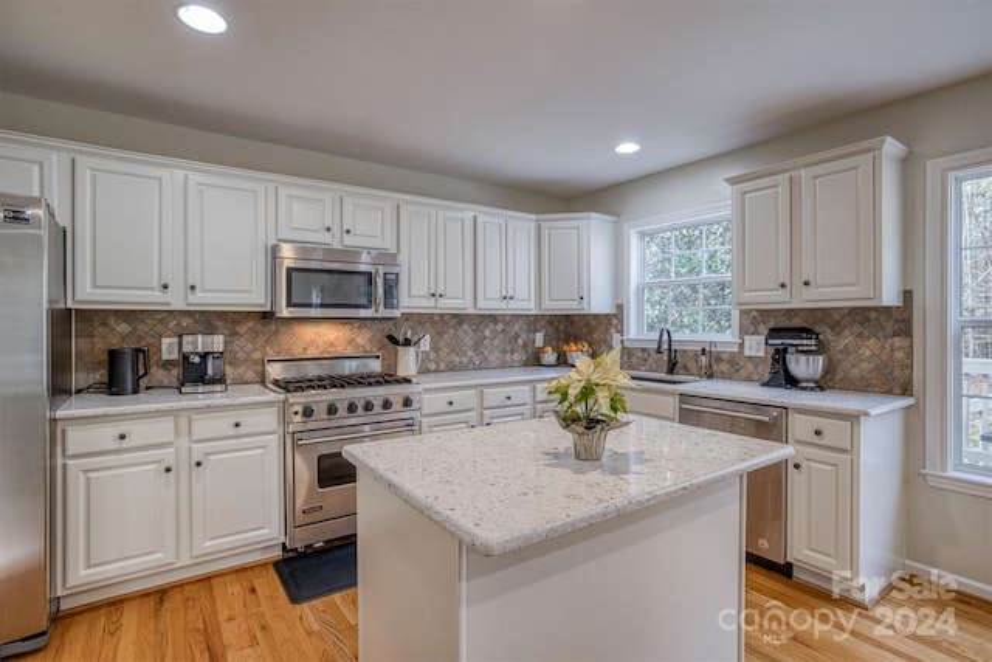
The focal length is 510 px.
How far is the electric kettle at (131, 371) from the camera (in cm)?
261.3
